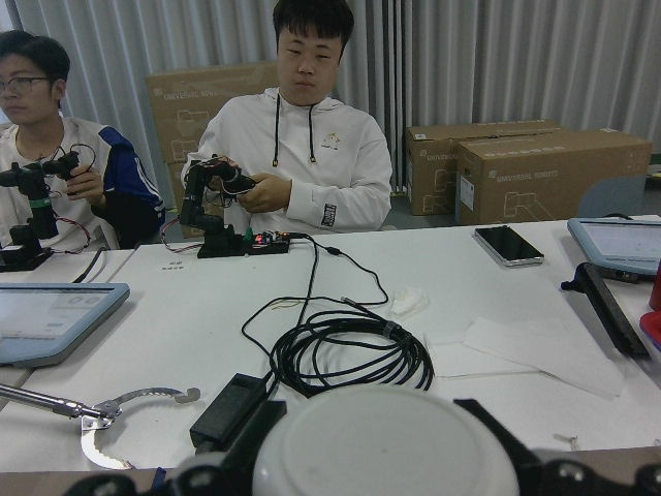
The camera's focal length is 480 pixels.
The camera is separated from the spot at (x=463, y=450) by 11.5cm.
The camera is separated from the spot at (x=298, y=113) by 135.8cm.
The camera is separated from the spot at (x=22, y=164) by 131.7cm.
The camera is separated from the spot at (x=531, y=369) by 65.8cm.
The camera is separated from the spot at (x=359, y=439) by 12.0cm.
